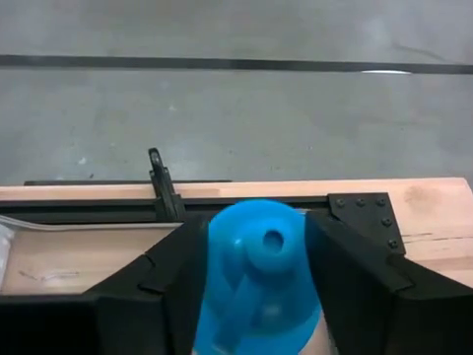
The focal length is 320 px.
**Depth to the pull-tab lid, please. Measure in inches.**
3.9

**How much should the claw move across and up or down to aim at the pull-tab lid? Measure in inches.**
left by 0.1; down by 0.8

